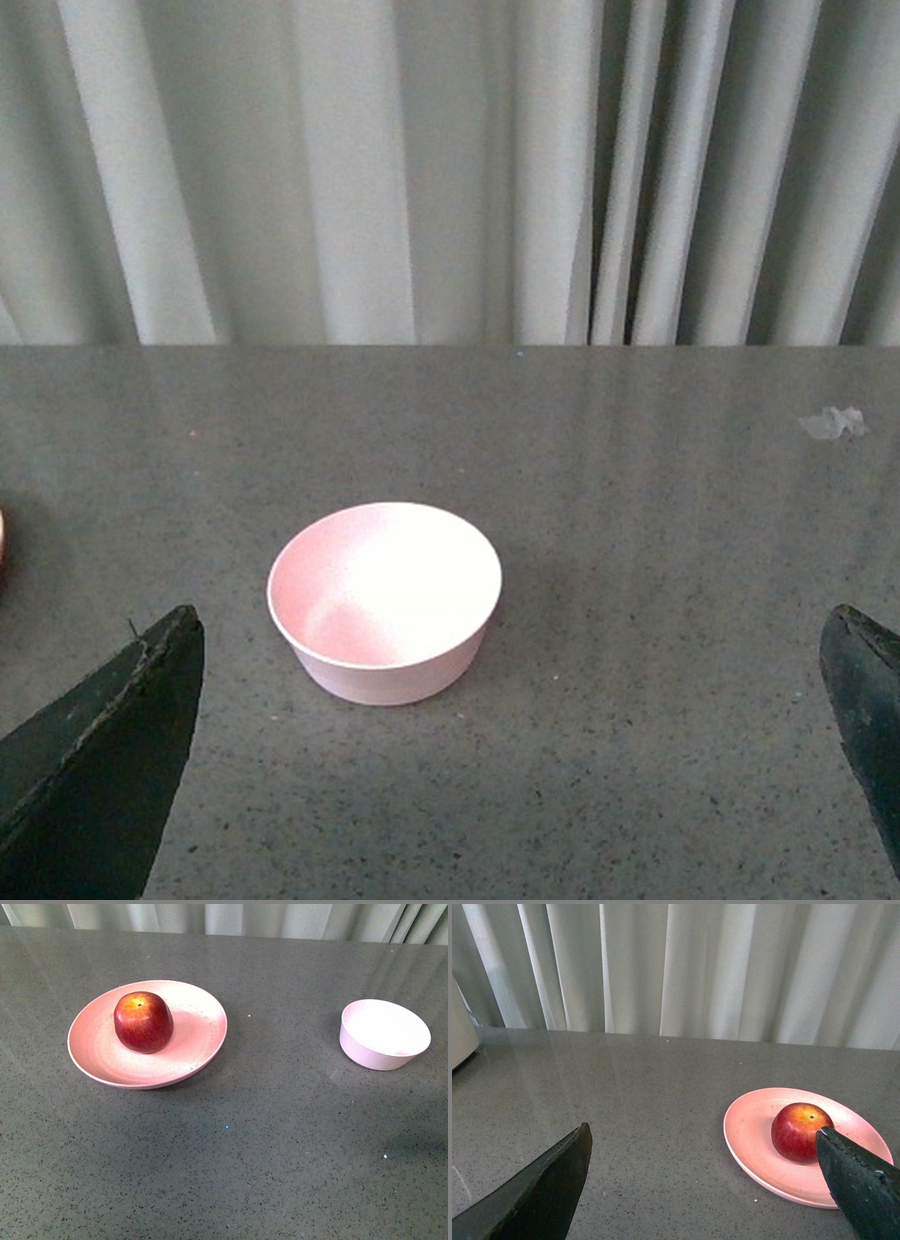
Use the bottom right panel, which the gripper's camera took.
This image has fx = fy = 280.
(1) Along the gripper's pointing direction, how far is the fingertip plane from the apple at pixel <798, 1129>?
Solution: Looking down the gripper's axis, the fingertips are behind the apple at pixel <798, 1129> by 19 centimetres.
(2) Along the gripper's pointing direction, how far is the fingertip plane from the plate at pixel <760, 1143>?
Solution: Looking down the gripper's axis, the fingertips are behind the plate at pixel <760, 1143> by 23 centimetres.
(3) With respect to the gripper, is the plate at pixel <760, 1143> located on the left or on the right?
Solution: The side of the gripper that the plate at pixel <760, 1143> is on is the right.
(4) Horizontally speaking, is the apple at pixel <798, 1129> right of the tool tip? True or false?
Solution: true
